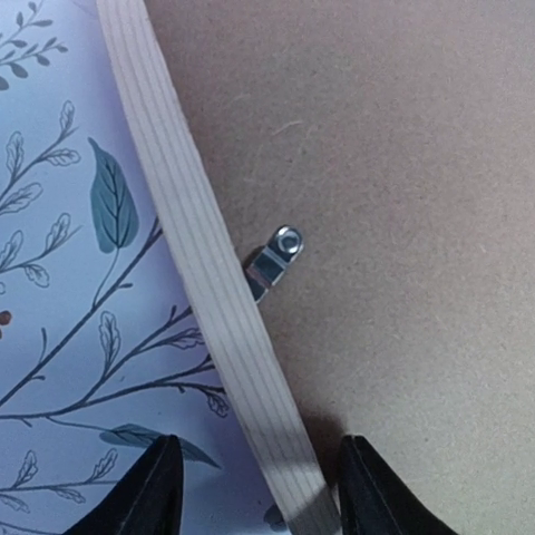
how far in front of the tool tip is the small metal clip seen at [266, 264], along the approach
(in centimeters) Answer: 2.9
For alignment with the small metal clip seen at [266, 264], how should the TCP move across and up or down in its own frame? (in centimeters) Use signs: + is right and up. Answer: [0.1, 4.3]
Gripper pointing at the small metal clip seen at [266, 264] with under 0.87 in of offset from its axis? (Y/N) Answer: N.
